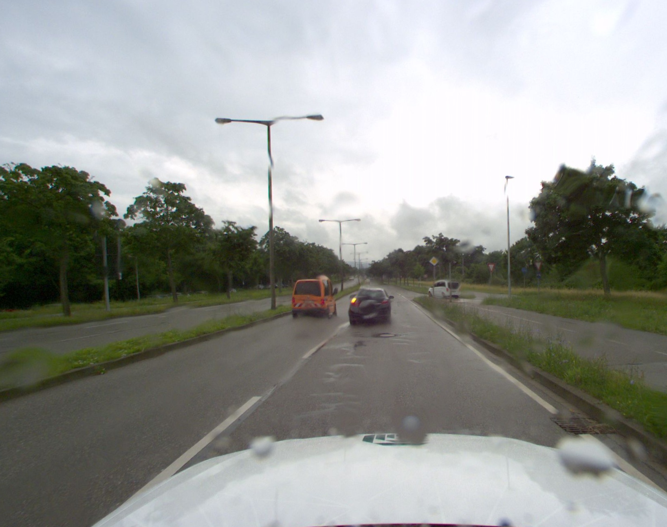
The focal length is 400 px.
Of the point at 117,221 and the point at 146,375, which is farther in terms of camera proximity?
the point at 117,221

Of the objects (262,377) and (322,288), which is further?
(322,288)

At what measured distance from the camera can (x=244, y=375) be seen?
273 inches

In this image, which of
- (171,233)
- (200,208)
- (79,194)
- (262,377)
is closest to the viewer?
(262,377)

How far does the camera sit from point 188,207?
124 feet

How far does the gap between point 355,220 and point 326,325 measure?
1591 inches

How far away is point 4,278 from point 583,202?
51.0 metres

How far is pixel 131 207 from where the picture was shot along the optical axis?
1435 inches

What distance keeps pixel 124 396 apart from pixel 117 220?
23.2 metres

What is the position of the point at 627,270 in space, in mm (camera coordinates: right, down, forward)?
(46673, 986, 56652)

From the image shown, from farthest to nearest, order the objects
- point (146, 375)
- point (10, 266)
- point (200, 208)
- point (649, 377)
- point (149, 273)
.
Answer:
point (149, 273), point (10, 266), point (200, 208), point (146, 375), point (649, 377)

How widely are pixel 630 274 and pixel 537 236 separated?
3674 centimetres

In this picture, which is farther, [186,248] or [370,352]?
[186,248]

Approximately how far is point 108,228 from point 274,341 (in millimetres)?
18342

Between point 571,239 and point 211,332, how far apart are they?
27506 millimetres

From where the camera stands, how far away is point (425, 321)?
15962 millimetres

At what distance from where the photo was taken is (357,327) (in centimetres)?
1440

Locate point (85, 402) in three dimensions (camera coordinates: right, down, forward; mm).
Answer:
(-3263, 1859, 5766)

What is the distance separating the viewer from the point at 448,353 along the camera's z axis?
8.30 metres

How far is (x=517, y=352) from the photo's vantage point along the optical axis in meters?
7.12

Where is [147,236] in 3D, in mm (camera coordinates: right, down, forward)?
(-14304, -1994, 33808)

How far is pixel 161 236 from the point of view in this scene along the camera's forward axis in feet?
115

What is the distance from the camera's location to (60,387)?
666 cm
